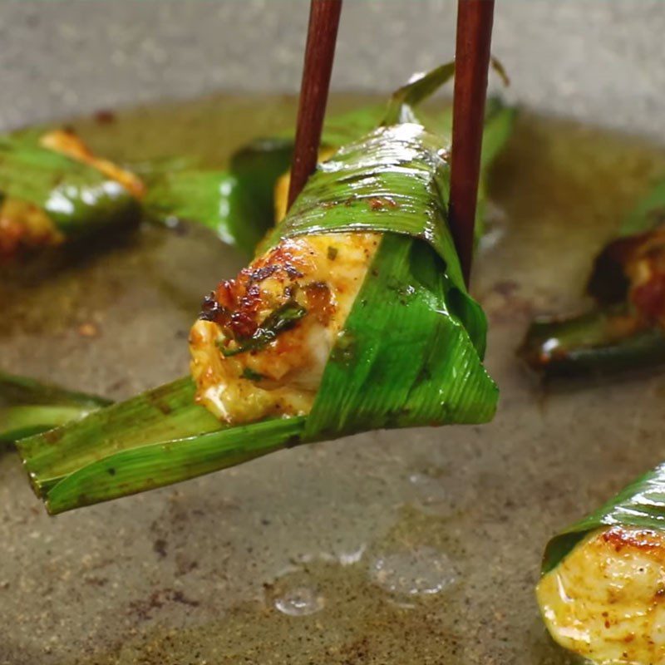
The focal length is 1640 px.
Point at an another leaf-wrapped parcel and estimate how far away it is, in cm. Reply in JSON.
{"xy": [361, 361], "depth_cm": 33.4}
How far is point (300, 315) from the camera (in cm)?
33.5
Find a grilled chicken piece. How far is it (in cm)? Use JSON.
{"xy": [278, 326], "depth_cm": 33.5}
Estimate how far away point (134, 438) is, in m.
0.348
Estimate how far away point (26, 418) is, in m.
0.392
